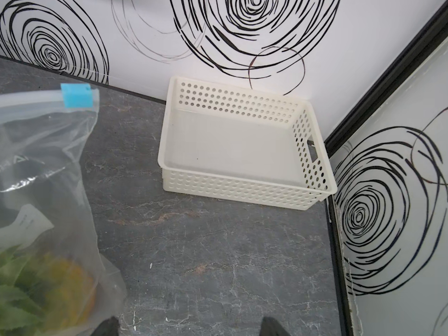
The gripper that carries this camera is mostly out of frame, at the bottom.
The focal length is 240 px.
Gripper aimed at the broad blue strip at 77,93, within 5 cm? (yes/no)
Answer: no
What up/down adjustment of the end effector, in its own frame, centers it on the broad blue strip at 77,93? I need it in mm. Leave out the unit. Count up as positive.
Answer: 76
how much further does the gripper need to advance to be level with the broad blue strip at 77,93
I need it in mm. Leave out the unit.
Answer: 69
